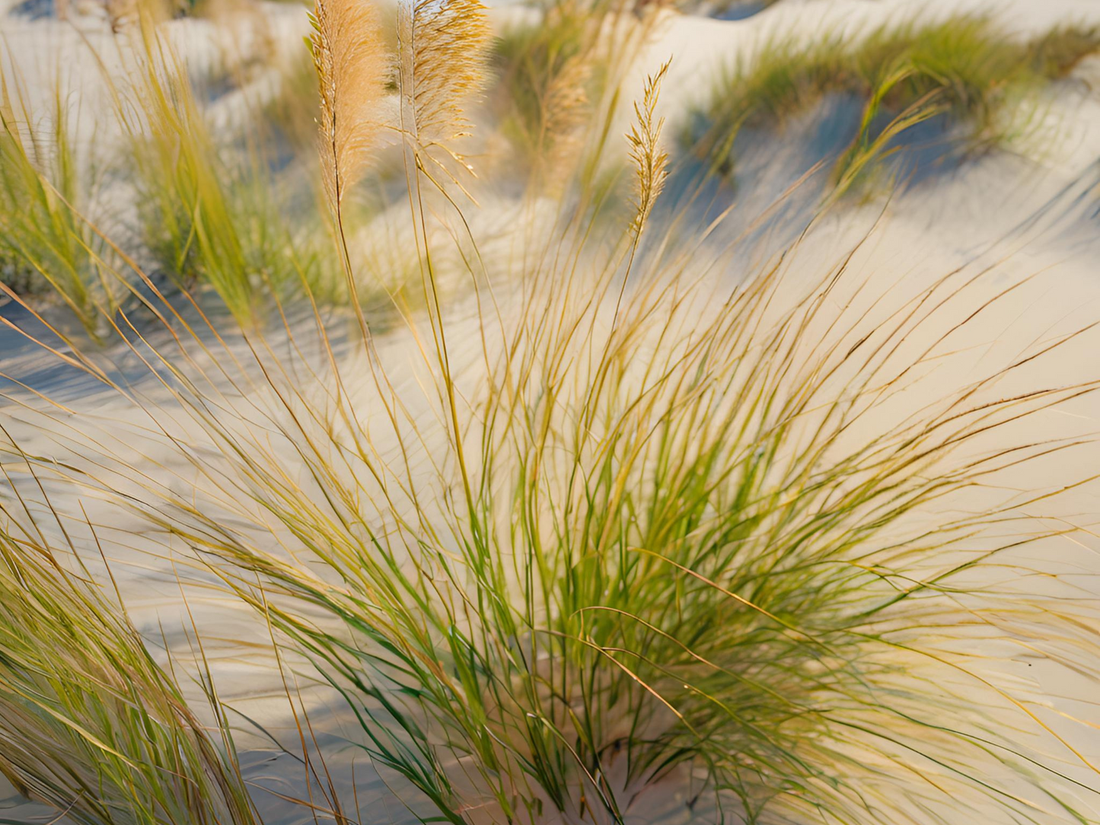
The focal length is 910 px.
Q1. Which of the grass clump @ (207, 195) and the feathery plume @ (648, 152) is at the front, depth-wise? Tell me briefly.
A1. The feathery plume, I think.

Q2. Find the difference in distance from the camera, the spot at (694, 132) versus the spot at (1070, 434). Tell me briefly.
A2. Just about 90 centimetres.

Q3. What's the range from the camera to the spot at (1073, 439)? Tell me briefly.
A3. The camera is 176 centimetres from the spot at (1073, 439).

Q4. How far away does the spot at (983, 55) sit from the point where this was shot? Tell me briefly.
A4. I'd say 255 centimetres.

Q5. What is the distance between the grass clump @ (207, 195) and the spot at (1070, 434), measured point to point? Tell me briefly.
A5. Straight line: 183 centimetres.

